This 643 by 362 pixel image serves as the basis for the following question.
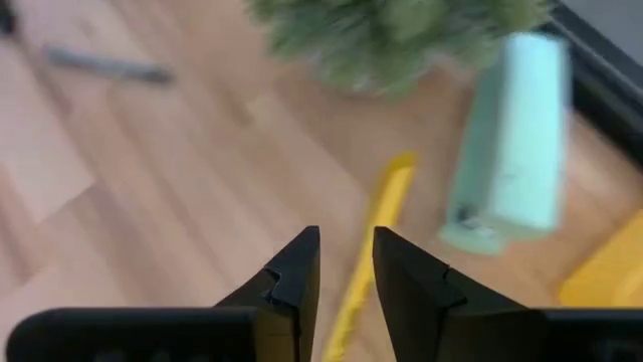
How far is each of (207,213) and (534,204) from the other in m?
0.161

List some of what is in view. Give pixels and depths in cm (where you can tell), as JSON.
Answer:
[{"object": "pale green block", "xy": [507, 146], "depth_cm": 14.0}, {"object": "yellow pencil", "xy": [367, 248]}]

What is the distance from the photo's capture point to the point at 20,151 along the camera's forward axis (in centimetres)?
19.8

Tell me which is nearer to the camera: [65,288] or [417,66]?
[417,66]

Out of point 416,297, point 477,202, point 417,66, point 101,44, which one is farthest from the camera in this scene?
point 101,44

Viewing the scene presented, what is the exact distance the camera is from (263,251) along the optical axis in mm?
180

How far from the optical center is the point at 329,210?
0.184 m

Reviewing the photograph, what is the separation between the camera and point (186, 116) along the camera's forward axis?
7.89 inches

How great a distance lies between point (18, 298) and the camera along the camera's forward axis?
17.8 cm

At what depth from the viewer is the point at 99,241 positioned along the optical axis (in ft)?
0.604

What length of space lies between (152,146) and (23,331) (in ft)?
0.590

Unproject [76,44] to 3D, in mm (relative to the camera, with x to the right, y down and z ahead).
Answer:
(-161, -92, 215)

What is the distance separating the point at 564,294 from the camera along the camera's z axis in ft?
0.545

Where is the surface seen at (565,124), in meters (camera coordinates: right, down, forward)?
(0.145, -0.035, 0.192)

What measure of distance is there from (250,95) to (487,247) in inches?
6.37

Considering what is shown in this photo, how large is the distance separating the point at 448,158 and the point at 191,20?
0.615 ft

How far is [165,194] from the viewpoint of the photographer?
189mm

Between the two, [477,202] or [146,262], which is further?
[146,262]
